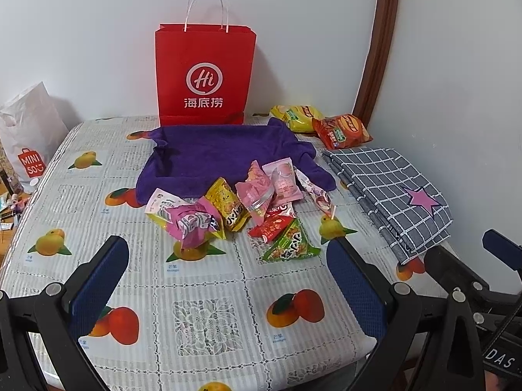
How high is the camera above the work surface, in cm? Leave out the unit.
30.4
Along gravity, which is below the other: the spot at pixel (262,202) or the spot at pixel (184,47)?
spot at pixel (262,202)
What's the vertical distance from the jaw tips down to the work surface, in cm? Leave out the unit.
19.7
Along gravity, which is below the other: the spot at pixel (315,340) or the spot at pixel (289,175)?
spot at pixel (315,340)
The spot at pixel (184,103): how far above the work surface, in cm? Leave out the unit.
8.4
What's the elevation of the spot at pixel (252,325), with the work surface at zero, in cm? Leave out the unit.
0.0
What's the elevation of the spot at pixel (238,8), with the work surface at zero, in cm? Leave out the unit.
33.0
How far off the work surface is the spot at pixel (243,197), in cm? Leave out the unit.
4.4
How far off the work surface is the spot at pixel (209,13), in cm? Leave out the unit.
31.0
